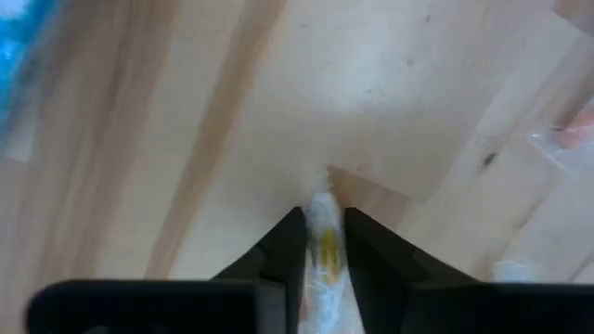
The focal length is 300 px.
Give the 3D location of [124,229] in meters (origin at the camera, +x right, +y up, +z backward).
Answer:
(-0.059, -0.021, -0.102)

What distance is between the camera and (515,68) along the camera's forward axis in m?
0.10

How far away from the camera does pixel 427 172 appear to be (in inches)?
4.23

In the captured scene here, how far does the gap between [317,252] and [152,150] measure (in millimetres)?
63

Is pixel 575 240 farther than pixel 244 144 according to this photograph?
Yes

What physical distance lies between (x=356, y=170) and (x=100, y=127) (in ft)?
0.27

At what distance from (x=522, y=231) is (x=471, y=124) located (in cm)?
5.5

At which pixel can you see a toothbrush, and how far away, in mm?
(324,231), 104 mm

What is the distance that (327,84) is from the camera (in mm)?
93

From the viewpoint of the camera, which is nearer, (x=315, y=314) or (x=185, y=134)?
(x=185, y=134)

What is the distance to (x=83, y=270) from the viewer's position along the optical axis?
106 millimetres

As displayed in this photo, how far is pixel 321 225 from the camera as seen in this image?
104 millimetres

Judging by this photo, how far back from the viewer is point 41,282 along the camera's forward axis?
4.17 inches

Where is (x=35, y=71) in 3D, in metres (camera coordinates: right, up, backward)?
(-0.073, 0.027, -0.083)

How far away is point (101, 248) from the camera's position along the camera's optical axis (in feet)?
0.34

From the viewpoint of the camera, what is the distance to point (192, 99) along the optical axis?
90 mm

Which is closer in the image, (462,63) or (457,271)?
(457,271)

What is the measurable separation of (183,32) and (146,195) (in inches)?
2.08
